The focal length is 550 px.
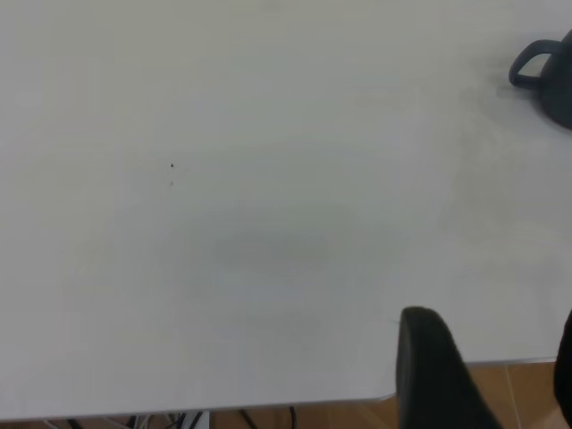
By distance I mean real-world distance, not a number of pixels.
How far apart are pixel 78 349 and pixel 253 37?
0.377 meters

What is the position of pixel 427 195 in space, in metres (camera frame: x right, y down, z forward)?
(0.131, -0.025, 0.532)

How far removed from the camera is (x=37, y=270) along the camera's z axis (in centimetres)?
50.8

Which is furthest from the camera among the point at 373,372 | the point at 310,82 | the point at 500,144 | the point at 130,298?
the point at 310,82

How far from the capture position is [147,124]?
1.884 ft

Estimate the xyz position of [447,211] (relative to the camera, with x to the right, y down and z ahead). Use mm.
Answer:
(148, -9, 524)

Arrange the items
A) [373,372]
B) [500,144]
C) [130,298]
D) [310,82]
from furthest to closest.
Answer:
[310,82], [500,144], [130,298], [373,372]

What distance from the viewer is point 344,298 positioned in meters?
0.490

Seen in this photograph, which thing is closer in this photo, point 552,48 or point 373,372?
point 373,372

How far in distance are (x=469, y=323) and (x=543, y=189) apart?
0.157 m

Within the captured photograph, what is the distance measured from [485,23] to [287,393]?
45.9 centimetres

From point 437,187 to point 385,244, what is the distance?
81 mm

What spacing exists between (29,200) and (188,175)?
0.155 meters

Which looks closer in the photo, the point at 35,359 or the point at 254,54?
the point at 35,359

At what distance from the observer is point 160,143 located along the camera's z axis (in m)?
0.564

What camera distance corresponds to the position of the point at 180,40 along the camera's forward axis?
2.040 feet

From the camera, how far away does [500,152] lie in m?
0.551

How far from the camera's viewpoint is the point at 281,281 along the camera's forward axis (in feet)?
1.634

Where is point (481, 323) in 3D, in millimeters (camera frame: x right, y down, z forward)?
(164, 89, 478)

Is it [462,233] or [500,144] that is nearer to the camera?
[462,233]

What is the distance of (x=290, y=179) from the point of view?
54.3 centimetres

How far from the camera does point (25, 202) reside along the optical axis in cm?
53.8

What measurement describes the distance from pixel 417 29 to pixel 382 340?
356 millimetres
